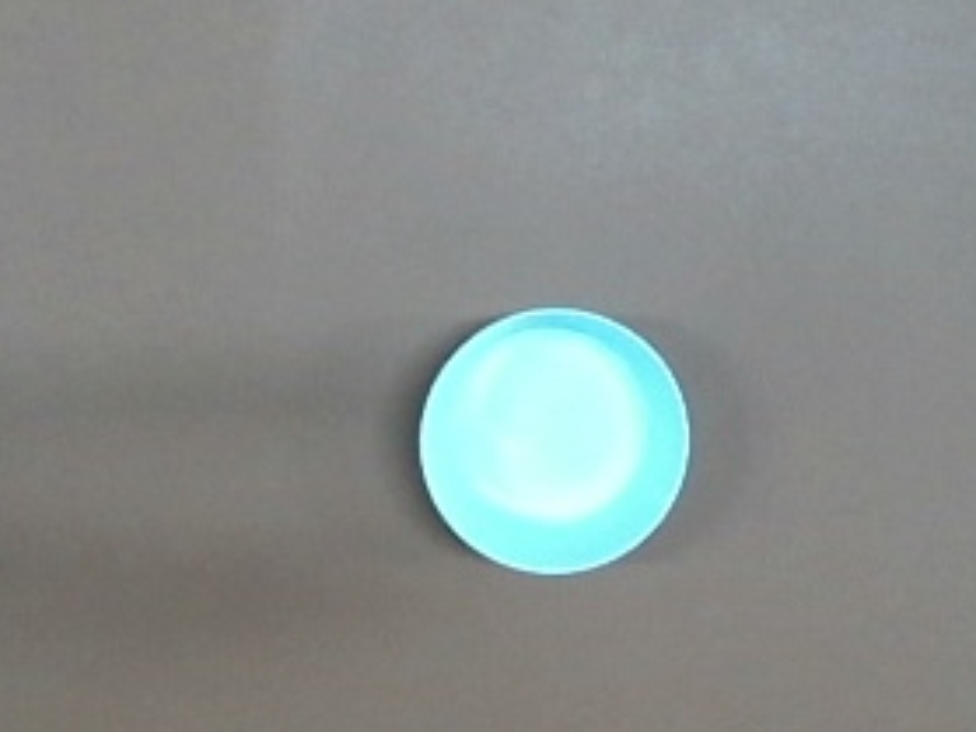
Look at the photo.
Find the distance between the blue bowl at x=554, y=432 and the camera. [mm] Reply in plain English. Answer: The camera sees the blue bowl at x=554, y=432 at a depth of 631 mm.
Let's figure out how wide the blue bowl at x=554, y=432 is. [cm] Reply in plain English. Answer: The physical width of the blue bowl at x=554, y=432 comes out to 12.0 cm.
